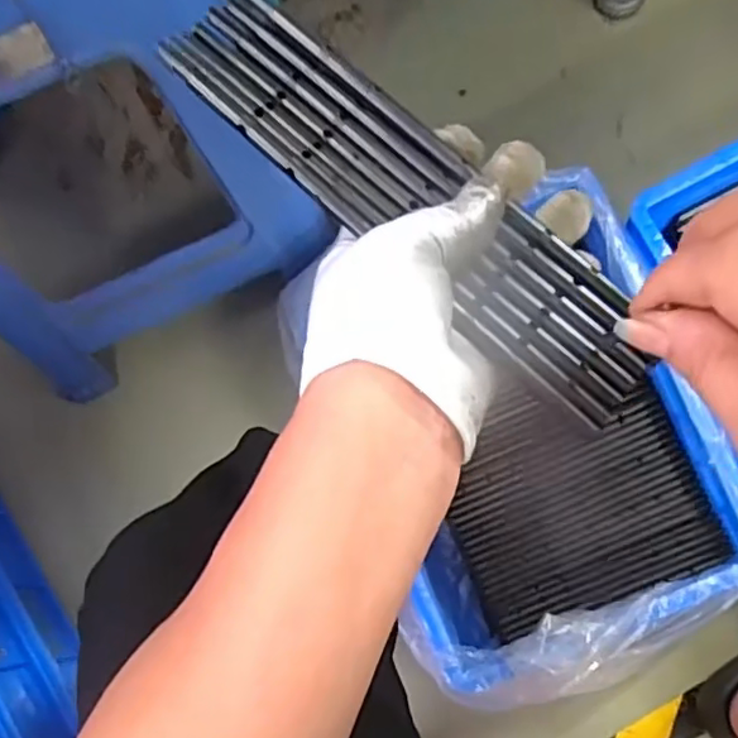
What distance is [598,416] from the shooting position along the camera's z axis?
305 mm

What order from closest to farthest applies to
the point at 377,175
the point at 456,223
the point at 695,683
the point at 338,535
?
the point at 338,535 → the point at 456,223 → the point at 377,175 → the point at 695,683

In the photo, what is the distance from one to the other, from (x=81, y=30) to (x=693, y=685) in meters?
0.738

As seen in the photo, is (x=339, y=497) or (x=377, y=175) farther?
(x=377, y=175)

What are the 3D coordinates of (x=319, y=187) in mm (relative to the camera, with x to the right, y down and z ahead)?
(-19, -65, 316)

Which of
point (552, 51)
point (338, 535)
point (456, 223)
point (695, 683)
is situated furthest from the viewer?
point (552, 51)

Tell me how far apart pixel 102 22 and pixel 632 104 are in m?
0.595

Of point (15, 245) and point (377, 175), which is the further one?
point (15, 245)

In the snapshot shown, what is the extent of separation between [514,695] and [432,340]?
1.513 feet

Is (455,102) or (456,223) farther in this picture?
(455,102)

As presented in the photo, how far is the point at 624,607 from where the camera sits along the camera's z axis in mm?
619

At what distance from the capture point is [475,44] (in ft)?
2.995

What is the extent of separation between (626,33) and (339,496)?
2.668ft

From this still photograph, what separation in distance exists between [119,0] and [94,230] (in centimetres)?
48.4

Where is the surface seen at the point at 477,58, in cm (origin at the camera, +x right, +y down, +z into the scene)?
(12.0, -31.9, 91.2)

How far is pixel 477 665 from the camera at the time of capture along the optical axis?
632mm

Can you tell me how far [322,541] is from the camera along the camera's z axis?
24.1 cm

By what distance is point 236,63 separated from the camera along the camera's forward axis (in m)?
0.330

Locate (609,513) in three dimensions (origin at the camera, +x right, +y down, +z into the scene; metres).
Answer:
(0.226, 0.142, 0.683)

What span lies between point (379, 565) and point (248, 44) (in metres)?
0.217

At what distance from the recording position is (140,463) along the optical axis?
2.633ft

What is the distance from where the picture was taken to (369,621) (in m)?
0.249

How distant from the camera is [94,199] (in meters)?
0.931
